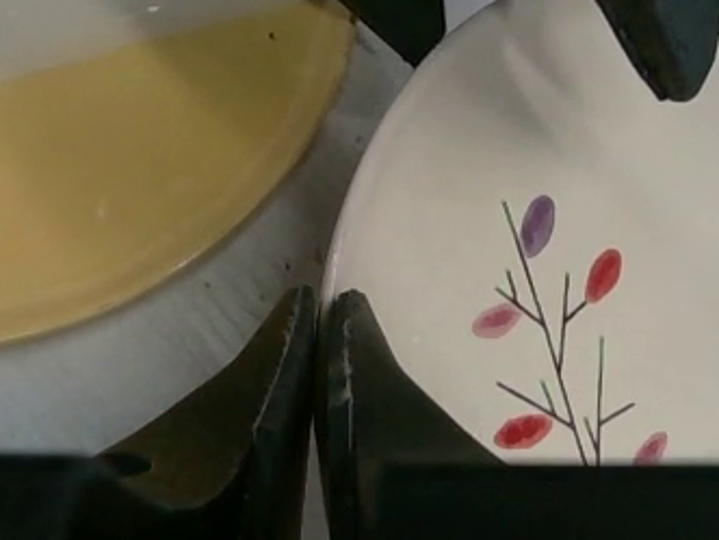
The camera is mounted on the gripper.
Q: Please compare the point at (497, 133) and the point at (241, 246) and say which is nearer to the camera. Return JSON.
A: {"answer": "point at (497, 133)"}
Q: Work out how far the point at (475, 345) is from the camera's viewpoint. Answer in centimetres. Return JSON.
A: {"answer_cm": 17.6}
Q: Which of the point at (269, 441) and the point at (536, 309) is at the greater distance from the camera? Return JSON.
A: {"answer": "point at (536, 309)"}
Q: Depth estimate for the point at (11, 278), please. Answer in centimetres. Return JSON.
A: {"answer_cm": 19.1}
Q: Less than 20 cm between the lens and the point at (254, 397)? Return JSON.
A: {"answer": true}
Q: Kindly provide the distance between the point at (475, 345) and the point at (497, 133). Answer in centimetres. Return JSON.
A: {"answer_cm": 4.5}
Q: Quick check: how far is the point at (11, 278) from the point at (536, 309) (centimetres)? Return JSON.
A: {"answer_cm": 11.7}
